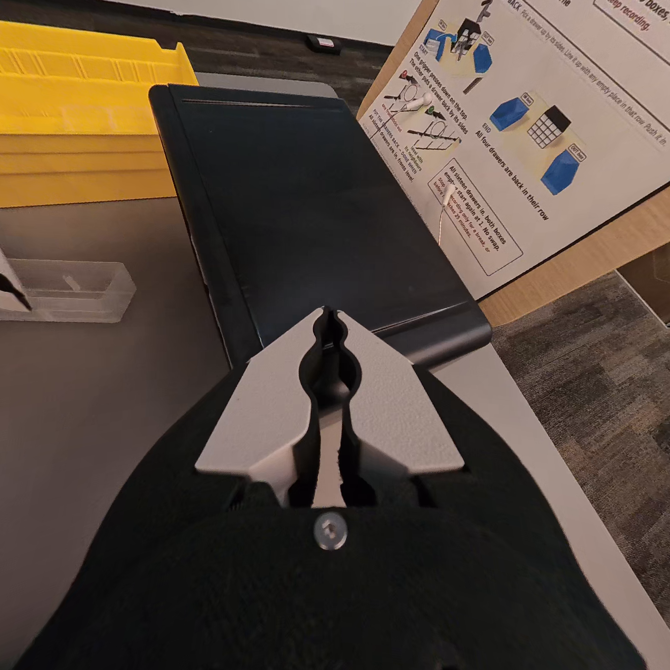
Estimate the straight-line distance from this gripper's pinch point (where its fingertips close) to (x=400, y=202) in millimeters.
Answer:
122

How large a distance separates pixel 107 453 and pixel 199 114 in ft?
1.023

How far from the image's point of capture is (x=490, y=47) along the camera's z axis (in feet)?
0.835

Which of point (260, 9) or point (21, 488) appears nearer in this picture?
point (21, 488)

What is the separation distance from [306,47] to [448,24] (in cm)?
292.2

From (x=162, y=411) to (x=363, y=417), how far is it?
0.306m

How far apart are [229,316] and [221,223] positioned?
0.062m

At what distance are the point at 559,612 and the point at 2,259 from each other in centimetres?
40.3

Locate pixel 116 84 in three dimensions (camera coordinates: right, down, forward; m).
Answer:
(-0.334, -0.382, 0.429)

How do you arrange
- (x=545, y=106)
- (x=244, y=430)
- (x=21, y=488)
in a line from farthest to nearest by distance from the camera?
(x=21, y=488), (x=545, y=106), (x=244, y=430)

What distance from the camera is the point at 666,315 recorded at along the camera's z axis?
6.082 feet

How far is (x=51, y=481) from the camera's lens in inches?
10.17

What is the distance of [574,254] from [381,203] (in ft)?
0.530

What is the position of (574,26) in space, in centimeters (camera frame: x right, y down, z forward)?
(18.0, -23.2, 21.2)

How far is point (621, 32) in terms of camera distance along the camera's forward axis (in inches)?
7.66

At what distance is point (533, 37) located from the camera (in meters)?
0.231

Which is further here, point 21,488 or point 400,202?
point 21,488

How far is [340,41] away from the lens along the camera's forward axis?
2.483 metres

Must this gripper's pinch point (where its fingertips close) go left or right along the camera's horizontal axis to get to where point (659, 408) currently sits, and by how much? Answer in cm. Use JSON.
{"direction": "right", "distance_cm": 175.8}

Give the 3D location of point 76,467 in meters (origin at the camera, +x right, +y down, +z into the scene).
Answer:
(-0.246, 0.126, 0.267)

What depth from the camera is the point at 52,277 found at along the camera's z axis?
0.322 metres

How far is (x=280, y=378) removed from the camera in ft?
0.295

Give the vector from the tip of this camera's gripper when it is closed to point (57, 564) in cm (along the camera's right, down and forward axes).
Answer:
(-23.2, 20.7, 8.4)

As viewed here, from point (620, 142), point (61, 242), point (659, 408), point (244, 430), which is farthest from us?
point (659, 408)

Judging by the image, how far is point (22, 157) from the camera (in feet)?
1.024

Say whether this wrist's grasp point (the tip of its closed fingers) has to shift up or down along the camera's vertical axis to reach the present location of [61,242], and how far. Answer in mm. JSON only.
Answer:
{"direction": "up", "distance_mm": 104}

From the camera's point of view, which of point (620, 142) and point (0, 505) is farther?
point (0, 505)
